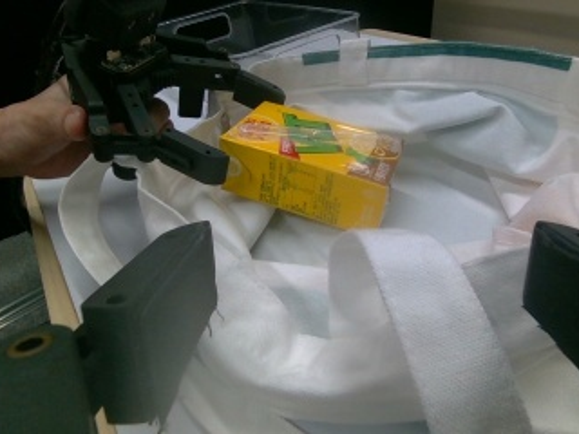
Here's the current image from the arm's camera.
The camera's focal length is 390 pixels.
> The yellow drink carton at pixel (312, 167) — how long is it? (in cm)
10.4 cm
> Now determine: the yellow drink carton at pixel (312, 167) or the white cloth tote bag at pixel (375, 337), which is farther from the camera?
the yellow drink carton
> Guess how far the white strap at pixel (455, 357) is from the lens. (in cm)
9.2 cm
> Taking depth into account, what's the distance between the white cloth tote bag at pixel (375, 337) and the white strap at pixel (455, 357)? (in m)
0.045 m
